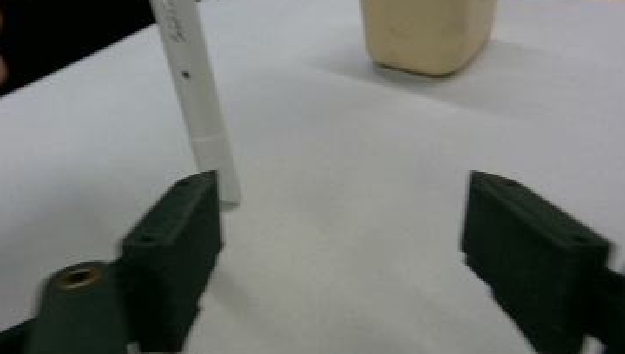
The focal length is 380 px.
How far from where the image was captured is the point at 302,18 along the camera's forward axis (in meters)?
0.420

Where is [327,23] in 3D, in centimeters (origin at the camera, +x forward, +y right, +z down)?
(39.6, 1.6, -16.3)

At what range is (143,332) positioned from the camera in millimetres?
69

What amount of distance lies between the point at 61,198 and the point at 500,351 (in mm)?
286

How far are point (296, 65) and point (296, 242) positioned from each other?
19.9 centimetres

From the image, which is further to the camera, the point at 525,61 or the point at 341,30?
the point at 341,30

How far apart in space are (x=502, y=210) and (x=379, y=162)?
0.493ft

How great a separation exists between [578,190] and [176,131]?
10.76 inches

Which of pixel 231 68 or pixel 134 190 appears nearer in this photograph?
pixel 134 190

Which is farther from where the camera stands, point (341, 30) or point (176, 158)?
point (341, 30)

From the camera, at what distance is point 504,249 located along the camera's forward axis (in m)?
0.081

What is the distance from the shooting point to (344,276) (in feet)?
0.589

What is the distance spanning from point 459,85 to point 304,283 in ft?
0.599

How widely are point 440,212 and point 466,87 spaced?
0.385 ft

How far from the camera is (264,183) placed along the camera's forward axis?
0.237m

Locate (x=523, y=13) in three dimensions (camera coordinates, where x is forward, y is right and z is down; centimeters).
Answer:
(32.8, 18.5, -14.4)

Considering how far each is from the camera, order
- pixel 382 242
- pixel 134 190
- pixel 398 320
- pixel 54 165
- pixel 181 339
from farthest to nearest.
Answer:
pixel 54 165 > pixel 134 190 > pixel 382 242 > pixel 398 320 > pixel 181 339

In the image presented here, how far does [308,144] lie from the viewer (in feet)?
0.841

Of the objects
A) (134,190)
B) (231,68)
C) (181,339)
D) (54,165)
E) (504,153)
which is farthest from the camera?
(231,68)

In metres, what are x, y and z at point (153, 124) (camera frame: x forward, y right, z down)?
(0.319, -0.136, -0.045)

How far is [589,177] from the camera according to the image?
0.628ft

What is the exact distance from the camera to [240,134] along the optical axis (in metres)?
0.282

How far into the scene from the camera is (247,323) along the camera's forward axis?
0.567 feet
